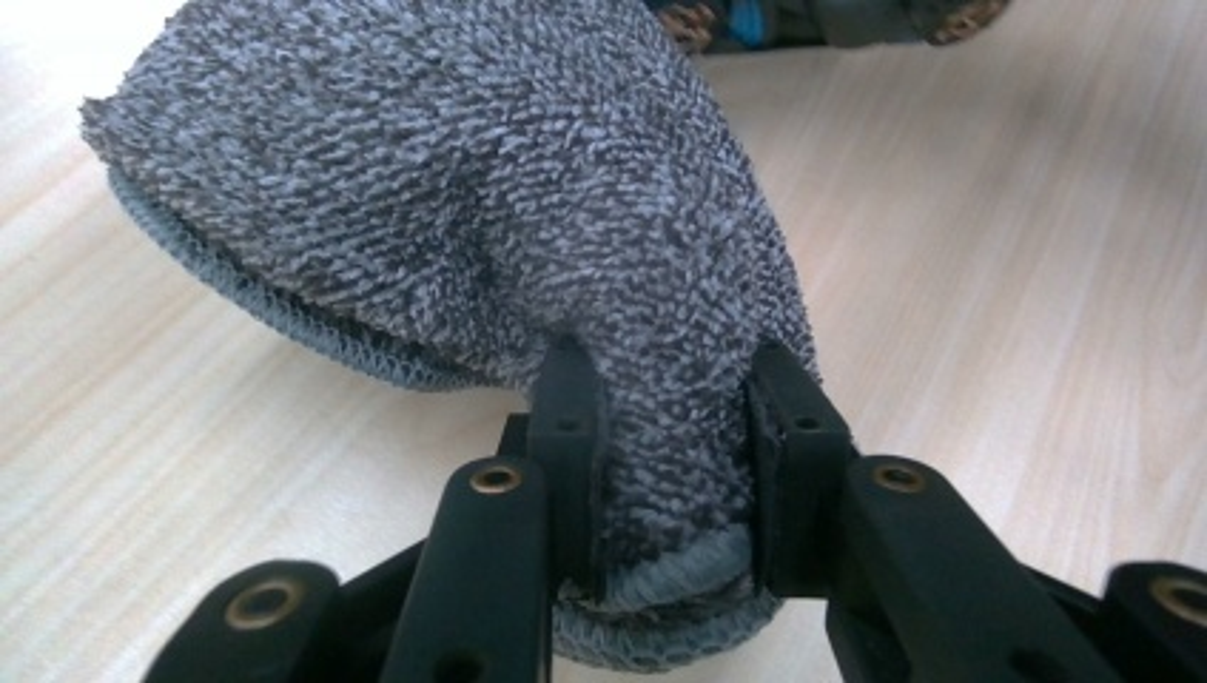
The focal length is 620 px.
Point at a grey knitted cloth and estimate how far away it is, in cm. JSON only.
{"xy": [442, 175], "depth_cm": 9.2}
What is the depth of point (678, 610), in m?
0.09
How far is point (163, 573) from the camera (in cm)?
13.6
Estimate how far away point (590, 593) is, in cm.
7.8
